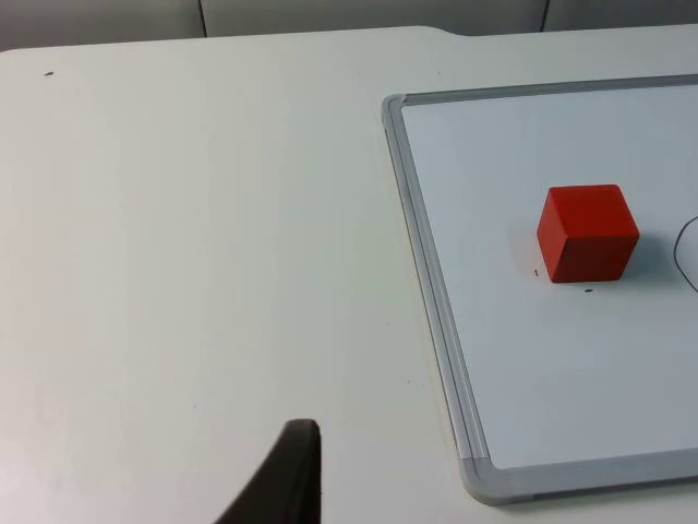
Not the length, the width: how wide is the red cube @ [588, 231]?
0.074m
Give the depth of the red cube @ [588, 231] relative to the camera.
0.445m
